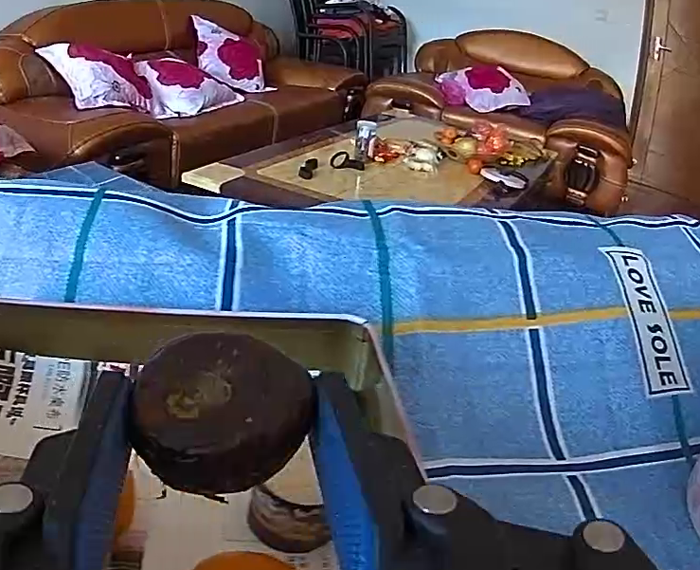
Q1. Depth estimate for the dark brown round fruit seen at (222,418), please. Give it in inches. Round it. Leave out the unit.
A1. 4

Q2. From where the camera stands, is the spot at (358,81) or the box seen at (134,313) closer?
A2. box seen at (134,313)

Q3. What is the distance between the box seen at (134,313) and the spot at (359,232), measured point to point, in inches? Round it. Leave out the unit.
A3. 5

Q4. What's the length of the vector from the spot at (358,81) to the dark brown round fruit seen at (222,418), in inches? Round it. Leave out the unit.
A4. 139

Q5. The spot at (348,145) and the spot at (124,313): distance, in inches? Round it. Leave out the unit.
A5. 68

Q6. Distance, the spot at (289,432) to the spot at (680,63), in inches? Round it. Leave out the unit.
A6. 171

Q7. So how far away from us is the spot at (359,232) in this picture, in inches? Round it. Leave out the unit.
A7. 12

